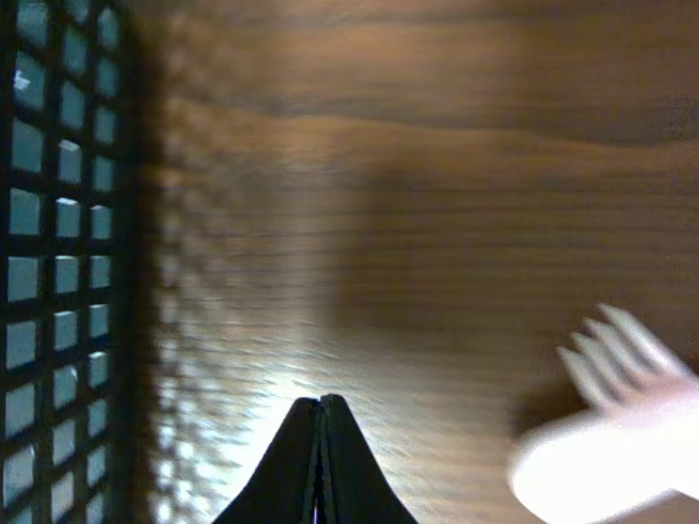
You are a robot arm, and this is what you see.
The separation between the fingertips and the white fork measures 4.0 in.
